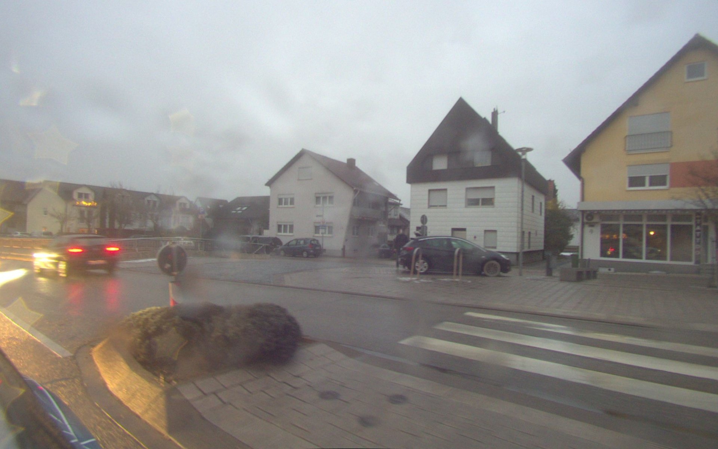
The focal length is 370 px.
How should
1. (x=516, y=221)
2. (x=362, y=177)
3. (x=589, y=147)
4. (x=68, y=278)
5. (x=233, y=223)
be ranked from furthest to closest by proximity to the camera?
(x=233, y=223) → (x=362, y=177) → (x=516, y=221) → (x=589, y=147) → (x=68, y=278)

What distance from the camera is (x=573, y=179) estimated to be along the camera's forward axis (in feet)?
77.3

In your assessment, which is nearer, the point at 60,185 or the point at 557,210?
the point at 557,210

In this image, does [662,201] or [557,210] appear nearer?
[662,201]

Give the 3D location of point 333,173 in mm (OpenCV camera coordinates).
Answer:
(-1855, -4600, 35168)

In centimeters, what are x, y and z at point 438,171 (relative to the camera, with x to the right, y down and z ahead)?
(687, -403, 3015)

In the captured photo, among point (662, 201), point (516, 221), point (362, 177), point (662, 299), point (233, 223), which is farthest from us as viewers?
point (233, 223)

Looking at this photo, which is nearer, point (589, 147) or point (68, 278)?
point (68, 278)

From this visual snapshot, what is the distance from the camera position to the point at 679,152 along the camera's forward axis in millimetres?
20583

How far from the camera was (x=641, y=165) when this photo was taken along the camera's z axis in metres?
21.6

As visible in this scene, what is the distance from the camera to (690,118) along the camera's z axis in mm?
20314

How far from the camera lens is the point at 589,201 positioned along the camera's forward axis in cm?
2302

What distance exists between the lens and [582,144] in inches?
904

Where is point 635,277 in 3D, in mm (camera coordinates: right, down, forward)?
(14682, 2744, 19395)

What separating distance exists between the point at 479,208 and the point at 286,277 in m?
19.9

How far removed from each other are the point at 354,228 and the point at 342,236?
8.83 ft

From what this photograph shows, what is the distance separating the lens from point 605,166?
74.1 ft

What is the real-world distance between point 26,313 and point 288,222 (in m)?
30.6

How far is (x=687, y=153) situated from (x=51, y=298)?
28453mm

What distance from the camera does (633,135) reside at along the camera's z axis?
21.8 metres

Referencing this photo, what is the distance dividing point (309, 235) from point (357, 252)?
4988mm

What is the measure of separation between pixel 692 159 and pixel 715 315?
18.6 m

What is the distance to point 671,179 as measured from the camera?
20.7 metres
